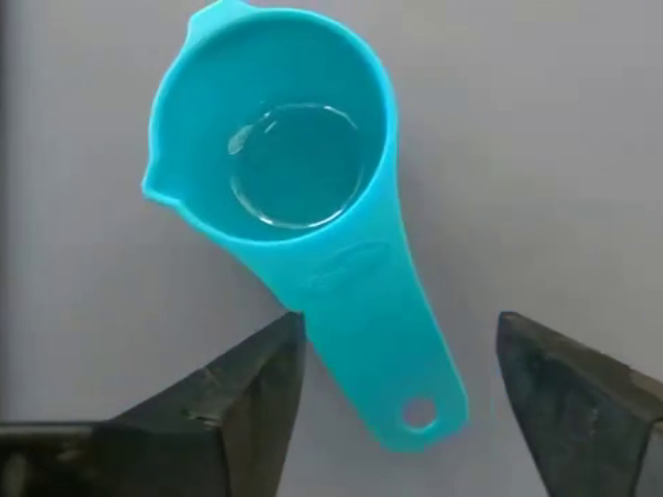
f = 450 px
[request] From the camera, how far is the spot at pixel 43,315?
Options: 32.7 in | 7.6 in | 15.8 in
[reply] 7.6 in
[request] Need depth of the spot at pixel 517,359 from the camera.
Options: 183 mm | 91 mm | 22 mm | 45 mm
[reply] 91 mm
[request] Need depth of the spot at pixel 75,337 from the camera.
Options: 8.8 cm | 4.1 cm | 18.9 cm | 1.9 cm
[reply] 18.9 cm
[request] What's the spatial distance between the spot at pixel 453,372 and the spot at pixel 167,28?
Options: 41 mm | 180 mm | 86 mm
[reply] 180 mm
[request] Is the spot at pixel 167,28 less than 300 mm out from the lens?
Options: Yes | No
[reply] Yes
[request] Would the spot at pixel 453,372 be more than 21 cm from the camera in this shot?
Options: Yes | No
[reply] No
